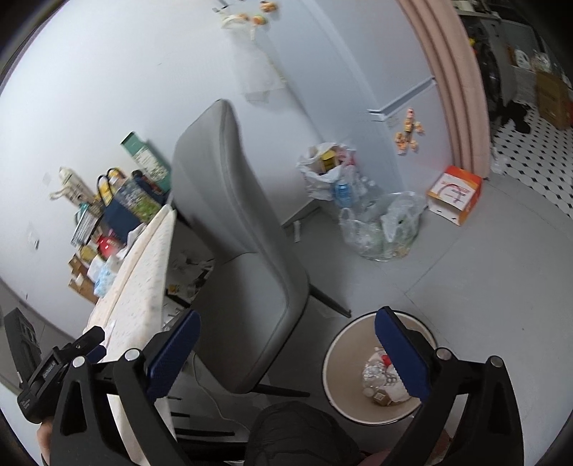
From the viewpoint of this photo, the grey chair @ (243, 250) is 76 centimeters away.
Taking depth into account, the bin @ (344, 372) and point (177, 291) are 114 centimeters apart.
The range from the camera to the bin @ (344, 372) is 46 centimeters.
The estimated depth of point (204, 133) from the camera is 49 centimeters.
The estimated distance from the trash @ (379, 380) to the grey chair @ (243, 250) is 61 centimeters.
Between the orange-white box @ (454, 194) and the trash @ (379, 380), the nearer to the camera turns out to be the trash.
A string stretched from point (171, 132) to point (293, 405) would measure 114 centimeters.
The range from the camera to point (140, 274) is 42 centimeters.
